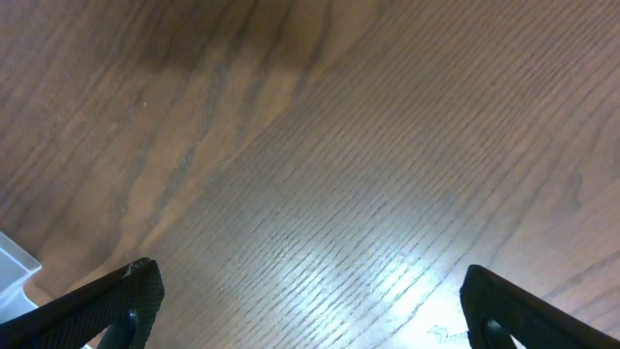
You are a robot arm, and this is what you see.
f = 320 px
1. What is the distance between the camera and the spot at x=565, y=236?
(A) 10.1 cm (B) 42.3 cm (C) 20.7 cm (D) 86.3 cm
C
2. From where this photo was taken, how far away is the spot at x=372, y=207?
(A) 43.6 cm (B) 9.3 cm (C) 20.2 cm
C
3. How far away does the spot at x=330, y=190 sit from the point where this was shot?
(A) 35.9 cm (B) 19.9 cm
B
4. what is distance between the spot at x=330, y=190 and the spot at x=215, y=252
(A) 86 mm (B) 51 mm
A
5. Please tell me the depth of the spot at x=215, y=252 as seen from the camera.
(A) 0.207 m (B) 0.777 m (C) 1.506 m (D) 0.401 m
A
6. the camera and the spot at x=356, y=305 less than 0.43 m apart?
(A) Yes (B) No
A
